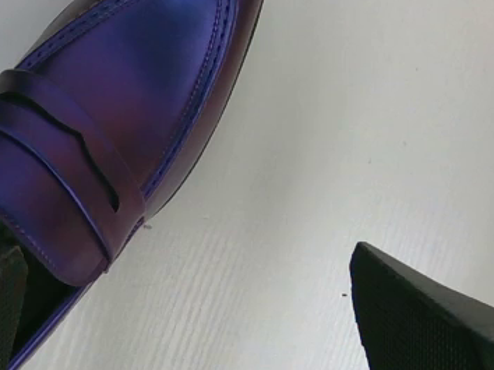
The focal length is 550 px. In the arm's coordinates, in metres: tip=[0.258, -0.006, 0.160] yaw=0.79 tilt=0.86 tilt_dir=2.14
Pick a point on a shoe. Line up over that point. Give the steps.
Shoe: at (80, 143)
Going straight down, the gripper lands at: (136, 222)
Offset right in the picture ≈ -0.024 m
Offset up in the picture ≈ 0.033 m
Picture right, in the arm's axes = (cos(yaw), sin(yaw)) = (cos(0.79), sin(0.79)) = (0.704, 0.710)
Picture up, in the arm's axes = (-sin(yaw), cos(yaw)) = (-0.710, 0.704)
Move = offset right · picture right + offset up · picture up = -0.024 · (0.704, 0.710) + 0.033 · (-0.710, 0.704) = (-0.040, 0.006) m
Target = tip + move = (0.258, -0.006) + (-0.040, 0.006) = (0.218, 0.000) m
Distance to move = √((-0.040)² + 0.006²) = 0.040 m
Lined up to begin with (within 0.02 m)? 0.040 ≥ 0.02, so no
